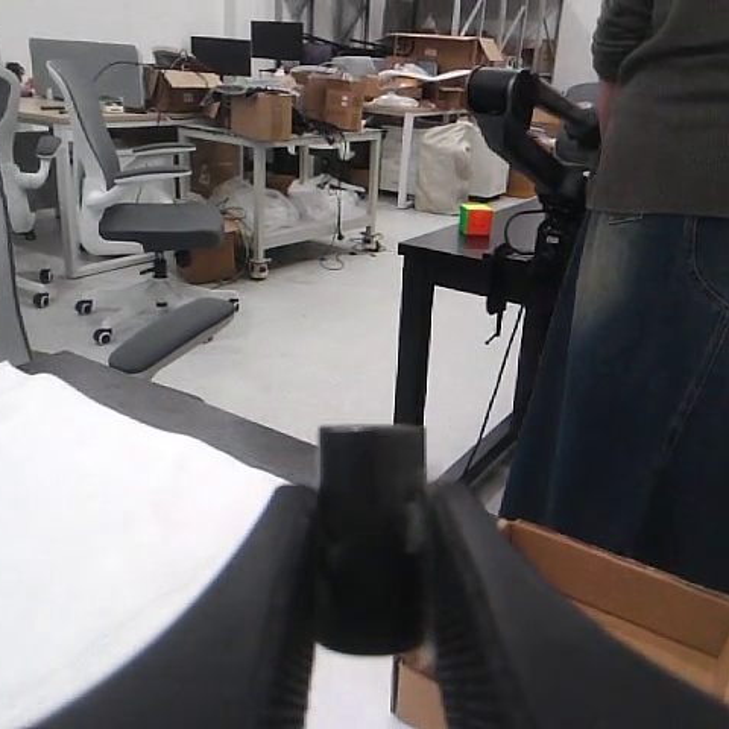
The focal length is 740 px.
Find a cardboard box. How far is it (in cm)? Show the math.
Position in the image: (263, 114)
Edge pixels: (231, 116), (290, 116)
Apparent span = 290 - 231 = 59 px
Actual span ~ 27.4 cm
Distance = focal length * actual span / apparent span = 740 * 27.4 / 59 = 343.7 cm
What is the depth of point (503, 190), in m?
5.61
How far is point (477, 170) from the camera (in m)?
5.43
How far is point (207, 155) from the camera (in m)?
3.58
